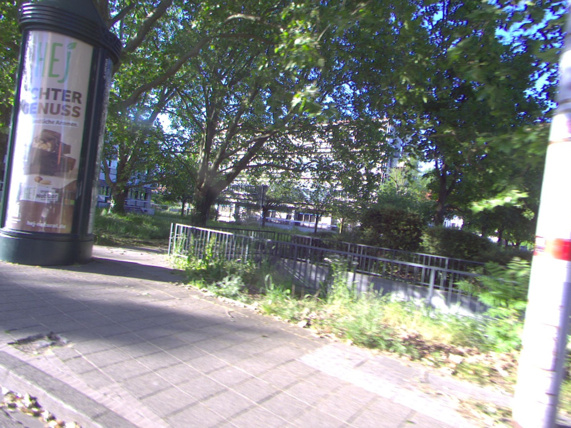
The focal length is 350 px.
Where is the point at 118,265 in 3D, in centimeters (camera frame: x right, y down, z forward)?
(-351, 105, 745)

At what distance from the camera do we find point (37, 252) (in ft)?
20.4

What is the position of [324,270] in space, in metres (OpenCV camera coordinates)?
(1.31, 1.82, 11.66)

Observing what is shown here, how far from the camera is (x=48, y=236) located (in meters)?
6.30

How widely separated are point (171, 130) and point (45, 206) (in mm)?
30411

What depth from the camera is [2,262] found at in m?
6.23

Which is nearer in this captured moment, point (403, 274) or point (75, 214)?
point (75, 214)

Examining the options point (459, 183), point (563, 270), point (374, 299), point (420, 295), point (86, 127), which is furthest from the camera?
point (459, 183)

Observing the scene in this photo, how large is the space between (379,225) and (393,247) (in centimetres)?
84

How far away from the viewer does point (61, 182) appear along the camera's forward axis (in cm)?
643

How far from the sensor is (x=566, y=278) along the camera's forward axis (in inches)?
98.8

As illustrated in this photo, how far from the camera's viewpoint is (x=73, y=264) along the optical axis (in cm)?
660

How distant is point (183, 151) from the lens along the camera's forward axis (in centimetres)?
2898

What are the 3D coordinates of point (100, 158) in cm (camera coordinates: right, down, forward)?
(-369, -105, 716)

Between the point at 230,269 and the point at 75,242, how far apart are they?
9.86 ft

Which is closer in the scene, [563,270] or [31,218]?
[563,270]

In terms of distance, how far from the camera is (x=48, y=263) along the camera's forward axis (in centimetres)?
630

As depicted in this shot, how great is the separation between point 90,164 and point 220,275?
3206 mm

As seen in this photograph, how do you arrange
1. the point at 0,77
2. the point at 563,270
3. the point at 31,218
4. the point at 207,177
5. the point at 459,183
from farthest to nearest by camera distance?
the point at 207,177
the point at 459,183
the point at 0,77
the point at 31,218
the point at 563,270

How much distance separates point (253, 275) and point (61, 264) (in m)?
3.49

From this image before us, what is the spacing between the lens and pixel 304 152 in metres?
22.6

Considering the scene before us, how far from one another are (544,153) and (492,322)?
6.07 metres

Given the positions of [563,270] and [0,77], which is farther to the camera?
[0,77]
